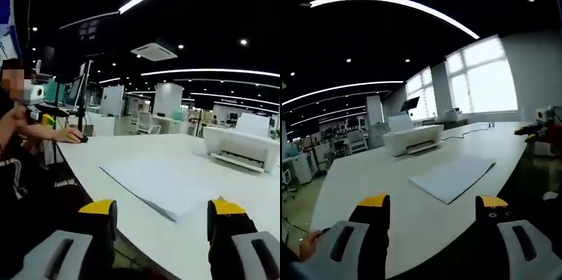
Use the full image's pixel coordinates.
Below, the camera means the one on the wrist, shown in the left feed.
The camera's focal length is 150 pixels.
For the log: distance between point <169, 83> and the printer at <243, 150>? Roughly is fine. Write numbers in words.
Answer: Five hundred thirty-four centimetres.
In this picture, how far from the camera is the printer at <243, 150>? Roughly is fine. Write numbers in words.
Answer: Fifty-six centimetres.
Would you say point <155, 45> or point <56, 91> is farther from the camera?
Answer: Point <155, 45>.
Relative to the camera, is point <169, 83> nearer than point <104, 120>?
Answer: No.
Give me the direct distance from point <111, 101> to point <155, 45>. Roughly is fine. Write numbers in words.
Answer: One hundred sixty-five centimetres.
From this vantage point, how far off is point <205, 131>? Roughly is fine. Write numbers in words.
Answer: Sixty-seven centimetres.
